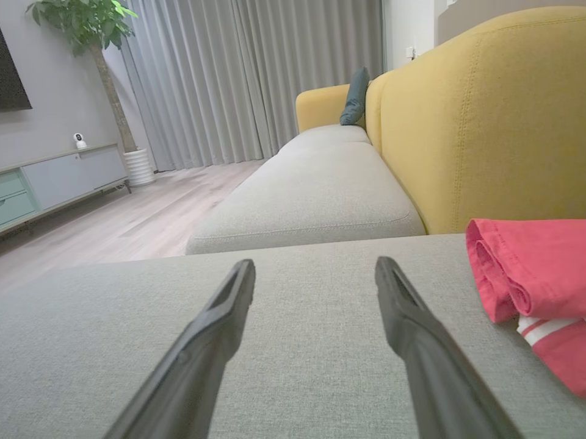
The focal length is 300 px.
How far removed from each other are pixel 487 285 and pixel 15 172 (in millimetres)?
2729

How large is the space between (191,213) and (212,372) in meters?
2.178

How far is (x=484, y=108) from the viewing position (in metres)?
0.475

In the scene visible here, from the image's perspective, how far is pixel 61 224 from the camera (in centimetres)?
247.6

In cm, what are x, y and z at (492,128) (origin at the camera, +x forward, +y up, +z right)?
(47.8, 14.9, 32.4)

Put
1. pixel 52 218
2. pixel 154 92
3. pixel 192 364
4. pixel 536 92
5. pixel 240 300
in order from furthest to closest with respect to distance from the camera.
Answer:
pixel 154 92
pixel 52 218
pixel 536 92
pixel 240 300
pixel 192 364

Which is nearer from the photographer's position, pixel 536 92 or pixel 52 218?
pixel 536 92

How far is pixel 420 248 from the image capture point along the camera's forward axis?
15.84 inches

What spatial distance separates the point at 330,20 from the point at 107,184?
9.406 ft

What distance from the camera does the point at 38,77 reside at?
2.620 meters

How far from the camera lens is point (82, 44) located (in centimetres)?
298.4

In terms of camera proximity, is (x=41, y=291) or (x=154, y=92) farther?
(x=154, y=92)

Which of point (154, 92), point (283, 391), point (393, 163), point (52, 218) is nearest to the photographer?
point (283, 391)

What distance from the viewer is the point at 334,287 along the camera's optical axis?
33.4 cm

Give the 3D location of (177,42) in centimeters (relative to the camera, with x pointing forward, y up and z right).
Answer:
(362.8, 201.5, -130.5)

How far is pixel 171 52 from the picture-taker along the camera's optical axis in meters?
3.677

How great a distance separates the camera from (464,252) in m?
0.371

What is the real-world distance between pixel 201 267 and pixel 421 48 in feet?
6.695

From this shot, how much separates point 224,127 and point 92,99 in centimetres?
137.5

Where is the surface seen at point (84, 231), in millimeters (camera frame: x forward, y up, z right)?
(2176, -91, -1463)

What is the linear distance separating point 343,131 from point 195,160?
100.51 inches

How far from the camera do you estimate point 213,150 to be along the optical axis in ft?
13.304

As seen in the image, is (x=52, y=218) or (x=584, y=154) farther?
(x=52, y=218)
